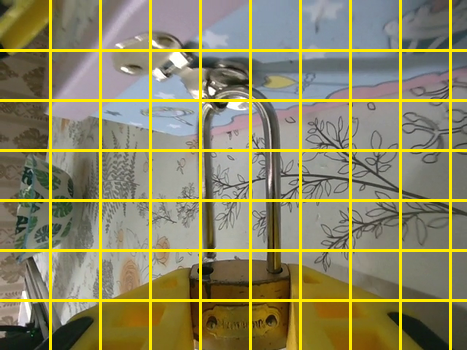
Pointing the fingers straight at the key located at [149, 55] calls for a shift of 2 centimeters to the left and 7 centimeters up.
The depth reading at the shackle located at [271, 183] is 8 centimeters.
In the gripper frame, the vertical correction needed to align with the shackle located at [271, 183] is 4 centimeters up.
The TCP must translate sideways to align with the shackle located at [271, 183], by 1 centimeter to the right.
